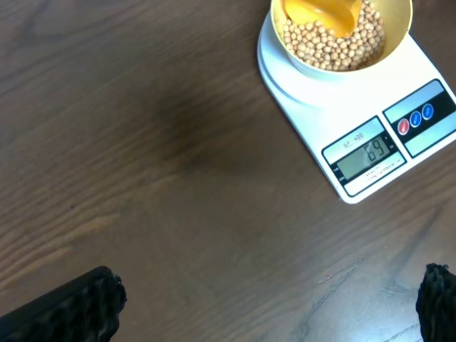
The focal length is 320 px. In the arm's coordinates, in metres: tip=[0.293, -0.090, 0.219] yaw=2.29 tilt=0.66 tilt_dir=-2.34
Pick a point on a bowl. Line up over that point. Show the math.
Bowl: pixel (399, 29)
Spot straight below the gripper: (284, 256)
Error right in the image ≈ 0.102 m
Error up in the image ≈ 0.198 m
Image right, in the arm's axes = (cos(yaw), sin(yaw)) = (cos(2.29), sin(2.29)) = (-0.659, 0.752)
Image up, in the arm's axes = (-sin(yaw), cos(yaw)) = (-0.752, -0.659)
Move = error right × image right + error up × image up = 0.102 × (-0.659, 0.752) + 0.198 × (-0.752, -0.659) = (-0.216, -0.054) m
Goal = tip + move = (0.293, -0.090) + (-0.216, -0.054) = (0.077, -0.144) m
Length of the move = √((-0.216)² + (-0.054)²) = 0.223 m
Lined up to begin with (within 0.02 m)? 0.223 ≥ 0.02, so no
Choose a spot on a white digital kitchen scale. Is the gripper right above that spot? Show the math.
White digital kitchen scale: pixel (373, 120)
Spot straight below the gripper: (284, 256)
Error right in the image ≈ 0.087 m
Error up in the image ≈ 0.133 m
Image right, in the arm's axes = (cos(yaw), sin(yaw)) = (cos(2.29), sin(2.29)) = (-0.659, 0.752)
Image up, in the arm's axes = (-sin(yaw), cos(yaw)) = (-0.752, -0.659)
Move = error right × image right + error up × image up = 0.087 × (-0.659, 0.752) + 0.133 × (-0.752, -0.659) = (-0.157, -0.022) m
Goal = tip + move = (0.293, -0.090) + (-0.157, -0.022) = (0.136, -0.112) m
Length of the move = √((-0.157)² + (-0.022)²) = 0.159 m
Lined up (within 0.02 m)? 0.159 ≥ 0.02, so no
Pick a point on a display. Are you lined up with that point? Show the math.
Display: pixel (358, 161)
Spot straight below the gripper: (284, 256)
Error right in the image ≈ 0.072 m
Error up in the image ≈ 0.091 m
Image right, in the arm's axes = (cos(yaw), sin(yaw)) = (cos(2.29), sin(2.29)) = (-0.659, 0.752)
Image up, in the arm's axes = (-sin(yaw), cos(yaw)) = (-0.752, -0.659)
Move = error right × image right + error up × image up = 0.072 × (-0.659, 0.752) + 0.091 × (-0.752, -0.659) = (-0.116, -0.006) m
Goal = tip + move = (0.293, -0.090) + (-0.116, -0.006) = (0.177, -0.096) m
Length of the move = √((-0.116)² + (-0.006)²) = 0.116 m
Lined up (within 0.02 m)? 0.116 ≥ 0.02, so no
